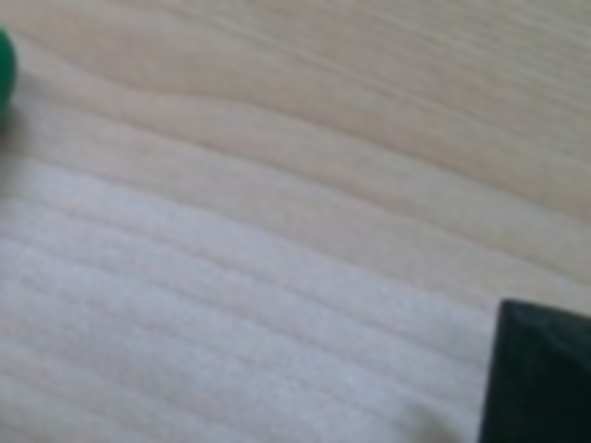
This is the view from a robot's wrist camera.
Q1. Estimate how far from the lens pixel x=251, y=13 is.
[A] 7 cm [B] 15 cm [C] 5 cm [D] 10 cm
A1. B

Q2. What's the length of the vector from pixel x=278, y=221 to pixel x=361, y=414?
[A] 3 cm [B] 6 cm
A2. A

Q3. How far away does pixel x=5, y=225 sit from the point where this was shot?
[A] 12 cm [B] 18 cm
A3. A

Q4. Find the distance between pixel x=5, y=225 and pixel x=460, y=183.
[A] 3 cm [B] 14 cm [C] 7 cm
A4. C

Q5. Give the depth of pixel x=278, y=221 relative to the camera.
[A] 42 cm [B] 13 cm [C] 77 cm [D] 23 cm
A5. B

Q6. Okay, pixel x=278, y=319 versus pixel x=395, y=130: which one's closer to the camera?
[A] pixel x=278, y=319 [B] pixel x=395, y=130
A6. A

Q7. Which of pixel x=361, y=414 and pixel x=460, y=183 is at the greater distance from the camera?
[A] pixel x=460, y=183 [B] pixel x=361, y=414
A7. A

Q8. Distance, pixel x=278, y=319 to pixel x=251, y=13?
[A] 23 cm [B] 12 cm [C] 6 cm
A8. C

